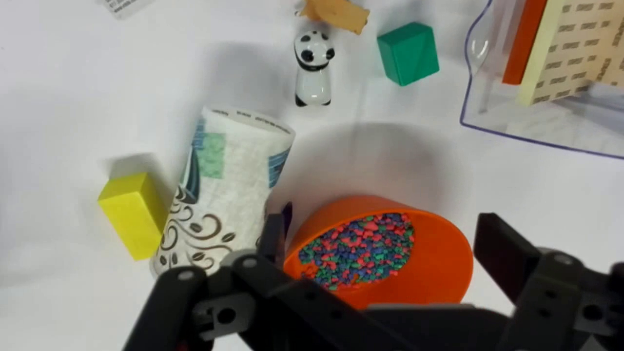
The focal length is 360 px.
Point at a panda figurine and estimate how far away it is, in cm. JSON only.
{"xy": [315, 52], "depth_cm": 23.3}
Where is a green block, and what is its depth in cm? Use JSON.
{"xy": [406, 44], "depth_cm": 23.5}
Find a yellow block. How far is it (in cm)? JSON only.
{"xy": [130, 204], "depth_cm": 25.4}
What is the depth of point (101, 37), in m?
0.222
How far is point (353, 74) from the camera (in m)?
0.266
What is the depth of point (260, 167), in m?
0.207
